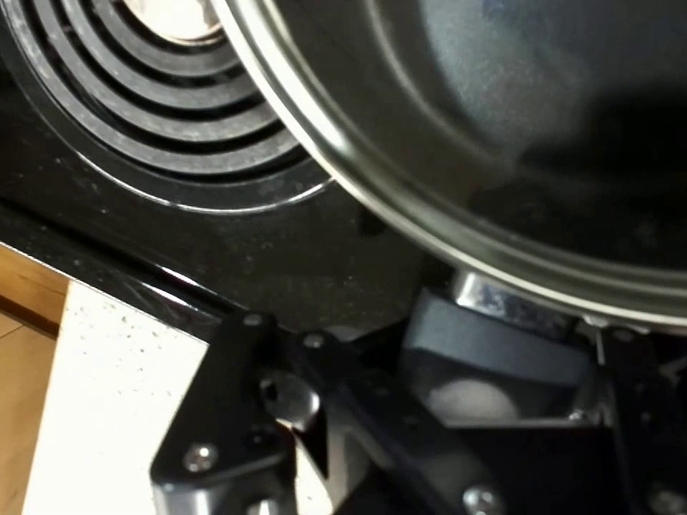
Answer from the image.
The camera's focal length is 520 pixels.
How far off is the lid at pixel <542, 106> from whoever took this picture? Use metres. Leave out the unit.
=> 0.168
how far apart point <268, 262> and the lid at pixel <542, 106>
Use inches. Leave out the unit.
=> 4.8
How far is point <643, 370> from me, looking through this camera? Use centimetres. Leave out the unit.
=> 10.6
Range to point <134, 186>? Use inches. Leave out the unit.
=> 8.8
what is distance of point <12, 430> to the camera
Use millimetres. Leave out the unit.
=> 1097
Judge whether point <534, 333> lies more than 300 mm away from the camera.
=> no
